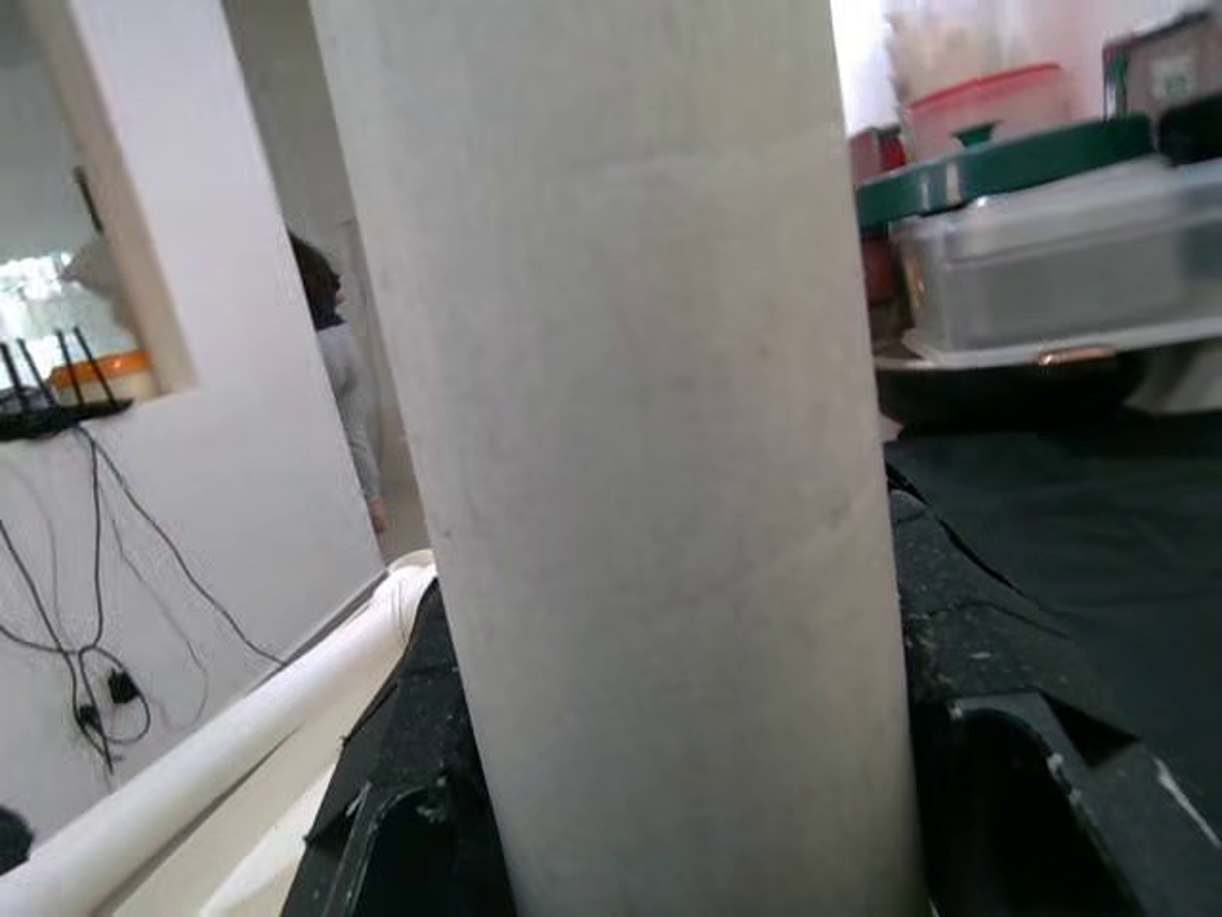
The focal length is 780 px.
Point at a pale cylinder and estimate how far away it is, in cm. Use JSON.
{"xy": [650, 459], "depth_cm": 5.3}
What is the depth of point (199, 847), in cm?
35.3
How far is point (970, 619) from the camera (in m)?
0.06
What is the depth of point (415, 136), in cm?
5.6
